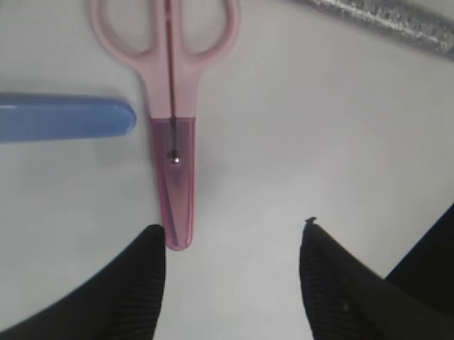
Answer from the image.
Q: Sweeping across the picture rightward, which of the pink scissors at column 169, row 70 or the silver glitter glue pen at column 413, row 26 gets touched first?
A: the pink scissors
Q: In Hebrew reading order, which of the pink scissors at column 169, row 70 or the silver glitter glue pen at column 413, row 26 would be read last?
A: the pink scissors
